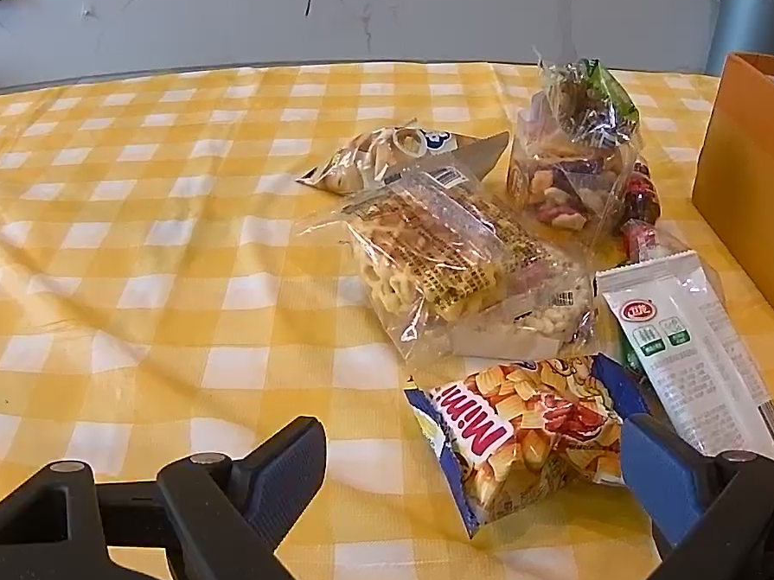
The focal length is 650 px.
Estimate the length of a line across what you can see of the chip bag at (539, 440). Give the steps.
Physical size ≈ 5.0 cm
Opposite edges: (513, 364), (556, 489)
Size in the image = √((556 - 513)² + (489 - 364)²) = 132 px
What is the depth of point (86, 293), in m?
0.32
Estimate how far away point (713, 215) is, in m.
0.41
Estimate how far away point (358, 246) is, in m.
0.30
